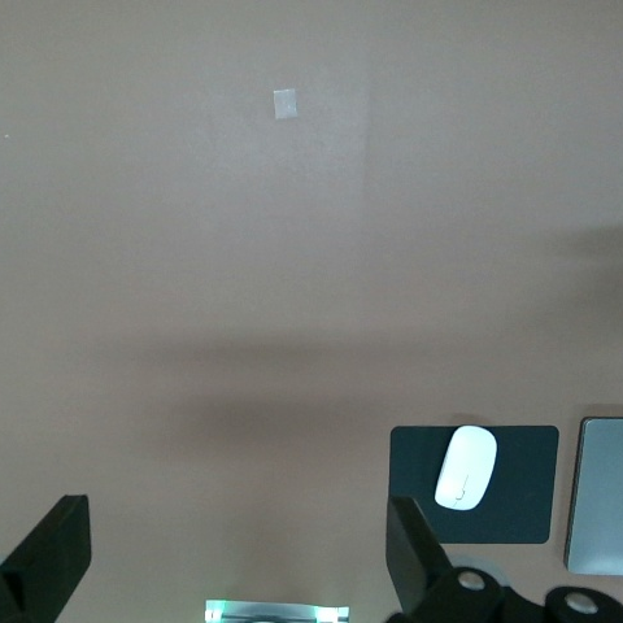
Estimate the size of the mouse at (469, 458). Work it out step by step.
Physical size ≈ 10.9 cm
Edges: (455, 509), (478, 428)
Apparent size = sqrt((478 - 455)^2 + (509 - 428)^2) = 84 px
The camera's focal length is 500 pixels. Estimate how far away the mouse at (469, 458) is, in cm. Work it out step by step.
Distance from the camera = focal length * physical size / apparent size = 500 * 10.9 / 84 = 64.9 cm
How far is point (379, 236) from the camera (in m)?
0.583
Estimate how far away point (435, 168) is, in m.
0.566
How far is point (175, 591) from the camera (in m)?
0.684
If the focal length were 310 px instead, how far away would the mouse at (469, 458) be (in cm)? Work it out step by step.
Distance from the camera = focal length * physical size / apparent size = 310 * 10.9 / 84 = 40.2 cm
